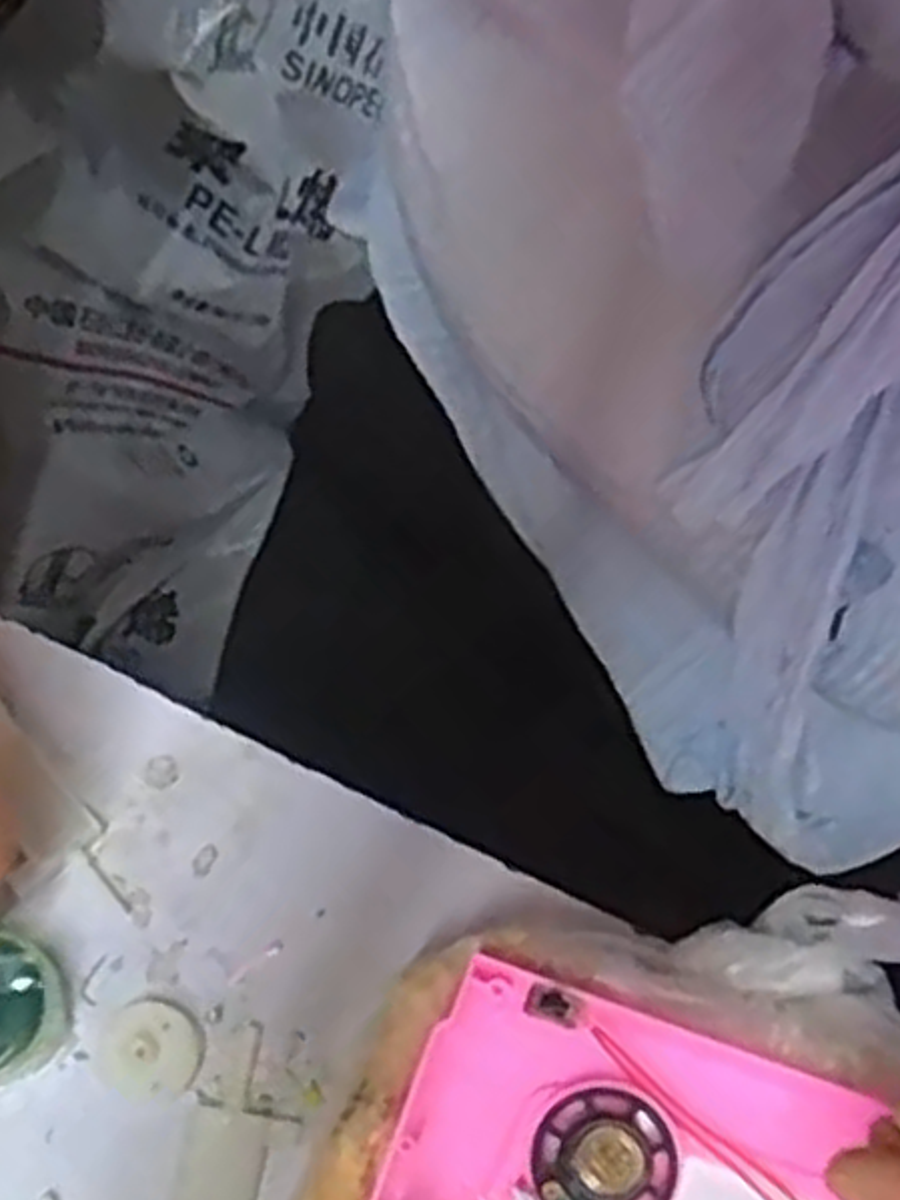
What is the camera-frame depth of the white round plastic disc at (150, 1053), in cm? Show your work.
Edge pixels: (95, 1048), (205, 1048)
Physical span parallel to the image plane ≈ 2.4 cm
Apparent span = 205 - 95 = 110 px
Focal length ≈ 1350 px
Depth = focal length * physical span / apparent span = 1350 * 2.4 / 110 = 29.5 cm
